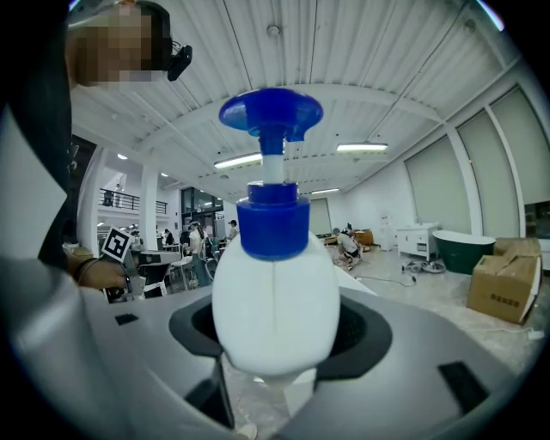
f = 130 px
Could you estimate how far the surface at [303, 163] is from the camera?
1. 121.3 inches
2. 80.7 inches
1
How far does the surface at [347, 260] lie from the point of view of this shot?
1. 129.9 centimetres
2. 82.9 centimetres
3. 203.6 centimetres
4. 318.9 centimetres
4
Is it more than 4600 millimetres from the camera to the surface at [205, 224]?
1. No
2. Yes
2
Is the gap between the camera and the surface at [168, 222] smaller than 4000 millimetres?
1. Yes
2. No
2
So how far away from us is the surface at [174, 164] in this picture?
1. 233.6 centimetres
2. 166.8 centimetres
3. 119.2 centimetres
1
